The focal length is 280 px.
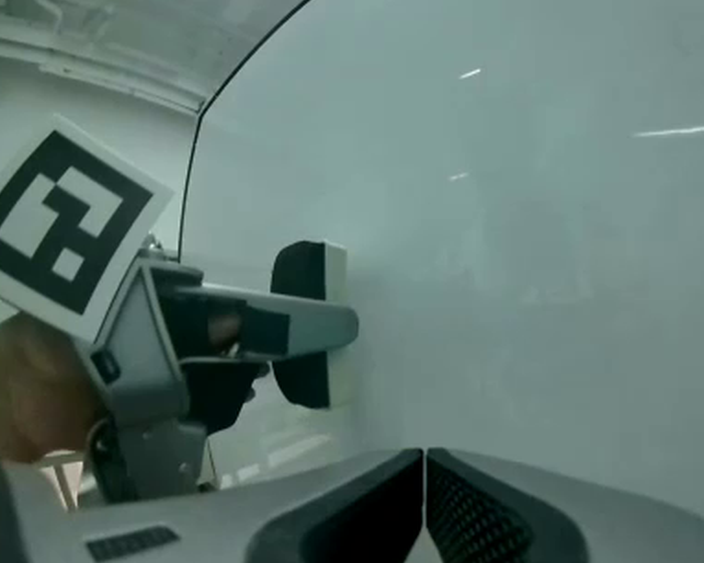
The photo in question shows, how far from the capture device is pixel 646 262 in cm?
8.9

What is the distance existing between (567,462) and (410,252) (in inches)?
6.43

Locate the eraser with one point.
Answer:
[304, 269]

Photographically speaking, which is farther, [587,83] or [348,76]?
[348,76]

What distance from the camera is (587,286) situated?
109 mm

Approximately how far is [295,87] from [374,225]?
0.823ft

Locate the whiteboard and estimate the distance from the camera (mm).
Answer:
(655, 210), 87 mm

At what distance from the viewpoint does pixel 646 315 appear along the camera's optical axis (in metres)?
0.09

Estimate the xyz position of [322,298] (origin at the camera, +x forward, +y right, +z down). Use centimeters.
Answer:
(17.7, -1.9, 1.1)

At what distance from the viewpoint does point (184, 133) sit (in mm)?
1981

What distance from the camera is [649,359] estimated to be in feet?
0.27

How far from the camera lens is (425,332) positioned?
0.17 m

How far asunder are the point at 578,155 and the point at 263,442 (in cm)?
40.8

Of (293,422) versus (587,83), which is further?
(293,422)

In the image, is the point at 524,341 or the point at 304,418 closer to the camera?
the point at 524,341

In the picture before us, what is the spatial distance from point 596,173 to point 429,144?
11.3 centimetres

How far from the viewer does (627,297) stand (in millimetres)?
94

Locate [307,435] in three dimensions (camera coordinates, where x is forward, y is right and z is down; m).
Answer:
(0.253, -0.048, 0.148)

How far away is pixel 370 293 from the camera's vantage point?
20.8 cm
